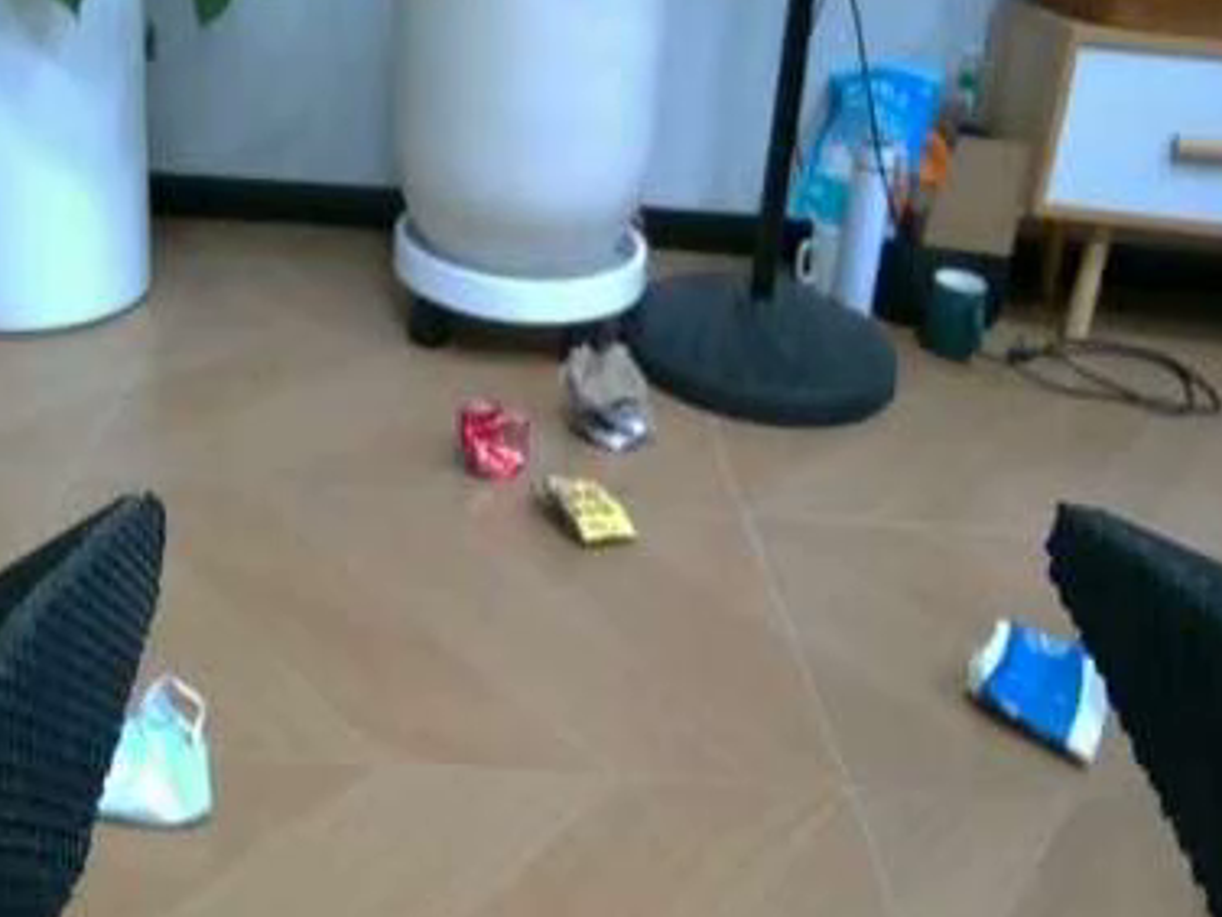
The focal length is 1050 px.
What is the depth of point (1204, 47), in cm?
159.5
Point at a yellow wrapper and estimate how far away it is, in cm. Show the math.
Position in the image: (580, 502)
Opposite edges: (552, 474), (619, 541)
Size in the image = √((619 - 552)² + (541 - 474)²) = 95 px
Actual size ≈ 10.8 cm
Depth = focal length × actual size / size in the image = 1050 × 10.8 / 95 = 119.4 cm
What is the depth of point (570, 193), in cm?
146.0
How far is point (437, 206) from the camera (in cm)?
151.6
